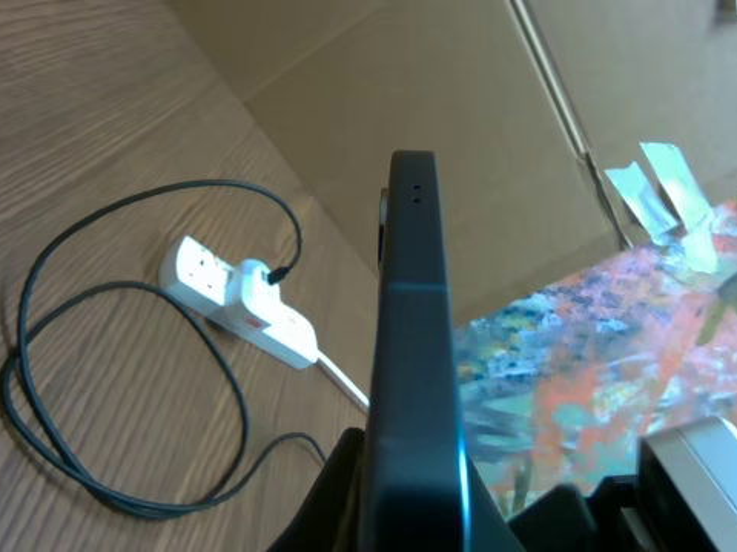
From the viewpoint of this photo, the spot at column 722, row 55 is 77.1 cm away.
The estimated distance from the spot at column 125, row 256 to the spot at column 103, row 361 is 10.4 cm.
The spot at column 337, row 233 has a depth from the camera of 91.0 cm.
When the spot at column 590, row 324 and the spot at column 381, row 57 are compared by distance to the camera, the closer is the spot at column 381, row 57.
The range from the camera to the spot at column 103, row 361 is 36.4 cm.
